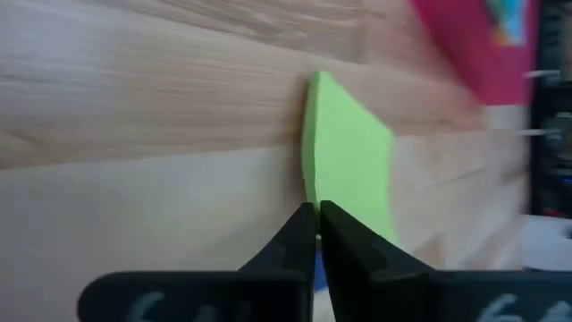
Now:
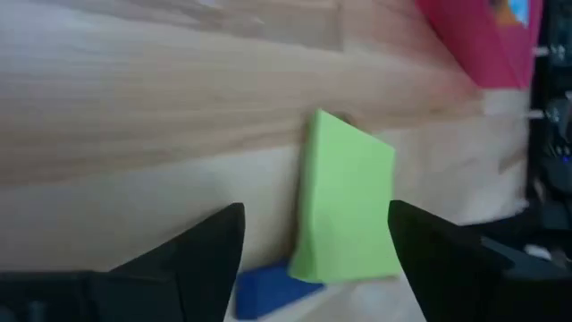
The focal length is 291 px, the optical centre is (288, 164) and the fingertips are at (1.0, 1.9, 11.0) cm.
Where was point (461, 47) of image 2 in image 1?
[465, 65]
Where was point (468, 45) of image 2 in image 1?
[472, 63]
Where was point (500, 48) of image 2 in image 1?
[502, 66]
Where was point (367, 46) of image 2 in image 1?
[384, 60]
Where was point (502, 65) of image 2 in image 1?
[501, 81]
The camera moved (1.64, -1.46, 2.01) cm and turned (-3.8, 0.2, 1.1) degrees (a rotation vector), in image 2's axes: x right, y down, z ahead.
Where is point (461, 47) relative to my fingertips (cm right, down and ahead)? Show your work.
Match in image 1: (465, 65)
Lens distortion: small
Corrected for the turn = (465, 65) rotated by (3.8, -0.2, -1.1) degrees = (466, 40)
Shift in y = 40 - 47 = -7 px, too small to triangulate
Depth by eye: about 24.6 cm
Right of the camera: about 14.8 cm
Down from the camera: about -10.0 cm
From the fingertips = (right, down, depth) - fingertips = (14.8, -10.0, 24.6) - (1.0, 1.9, 11.0) = (13.8, -11.9, 13.6) cm
Between the fingers? no
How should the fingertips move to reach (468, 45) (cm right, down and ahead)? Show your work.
Match in image 1: (472, 63)
Lens distortion: small
Corrected for the turn = (472, 63) rotated by (3.8, -0.2, -1.1) degrees = (473, 37)
Shift in y = 37 - 45 = -8 px, too small to triangulate
Depth by eye: about 24.1 cm
Right of the camera: about 15.1 cm
Down from the camera: about -10.0 cm
From the fingertips = (right, down, depth) - fingertips = (15.1, -10.0, 24.1) - (1.0, 1.9, 11.0) = (14.1, -11.9, 13.1) cm
Between the fingers? no
